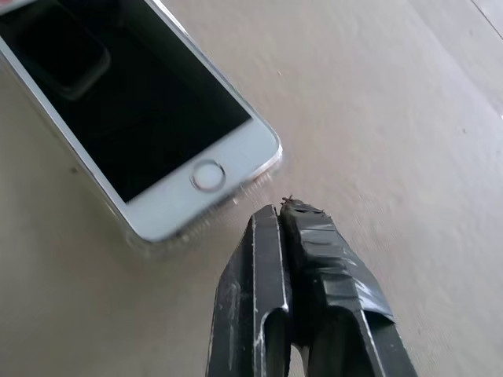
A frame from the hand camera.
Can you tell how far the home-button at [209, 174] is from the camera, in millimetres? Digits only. 106
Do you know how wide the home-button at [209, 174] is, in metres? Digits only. 0.010
